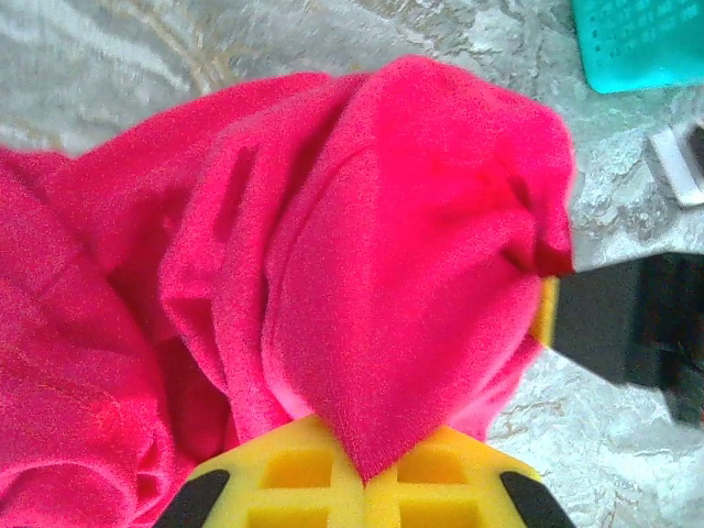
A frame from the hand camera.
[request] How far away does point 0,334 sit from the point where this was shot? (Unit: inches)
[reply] 5.0 in
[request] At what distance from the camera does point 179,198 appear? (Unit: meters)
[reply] 0.154 m
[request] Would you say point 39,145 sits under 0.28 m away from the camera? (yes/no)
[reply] yes
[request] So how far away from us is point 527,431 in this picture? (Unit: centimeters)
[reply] 30.5 cm
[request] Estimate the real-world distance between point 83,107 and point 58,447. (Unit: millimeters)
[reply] 144 mm
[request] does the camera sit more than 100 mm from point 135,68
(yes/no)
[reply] yes
